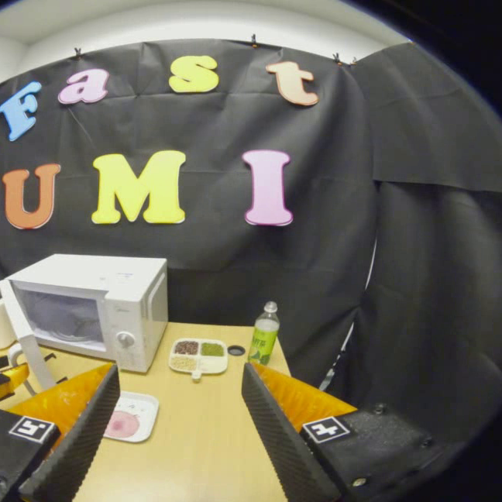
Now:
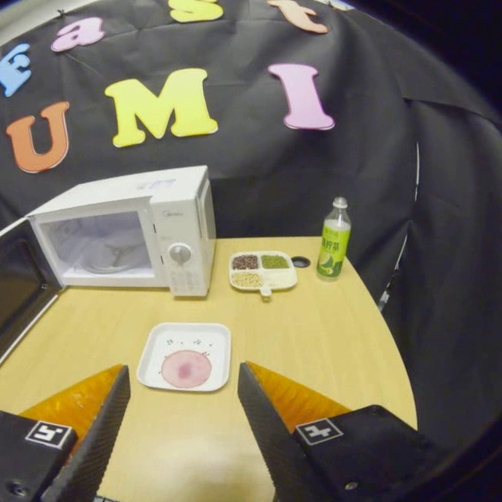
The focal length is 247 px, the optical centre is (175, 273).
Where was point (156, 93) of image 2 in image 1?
[136, 173]
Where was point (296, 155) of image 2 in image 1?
[251, 250]
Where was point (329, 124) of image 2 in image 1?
[287, 219]
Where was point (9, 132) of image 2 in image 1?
[5, 181]
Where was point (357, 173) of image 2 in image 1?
[309, 266]
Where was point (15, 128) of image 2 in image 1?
[10, 178]
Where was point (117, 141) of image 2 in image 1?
[95, 217]
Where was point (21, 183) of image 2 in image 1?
[6, 233]
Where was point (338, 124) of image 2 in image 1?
[297, 218]
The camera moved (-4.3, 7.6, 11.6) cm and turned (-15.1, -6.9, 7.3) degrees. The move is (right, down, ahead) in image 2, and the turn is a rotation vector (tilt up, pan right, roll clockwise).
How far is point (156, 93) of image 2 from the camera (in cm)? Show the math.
Same point in image 1: (136, 173)
Lens distortion: too large to triangulate
Depth ≈ 59.7 cm
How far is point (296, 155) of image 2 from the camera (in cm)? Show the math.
Same point in image 1: (251, 250)
Lens distortion: too large to triangulate
Depth ≈ 62.2 cm
